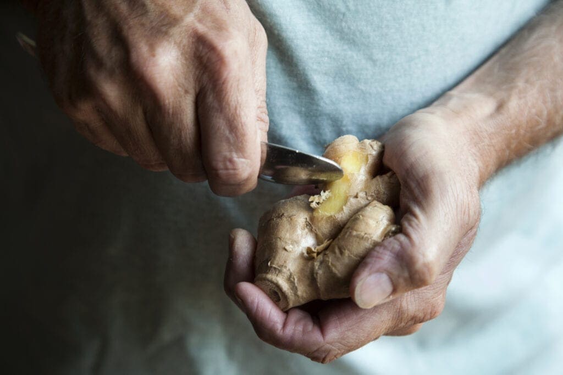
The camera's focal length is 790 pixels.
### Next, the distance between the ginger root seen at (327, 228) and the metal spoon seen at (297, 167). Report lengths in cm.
3.6 centimetres

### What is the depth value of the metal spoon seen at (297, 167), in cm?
39.6 centimetres

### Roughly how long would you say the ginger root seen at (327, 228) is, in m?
0.095 metres

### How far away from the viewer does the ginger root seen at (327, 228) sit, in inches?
16.0 inches

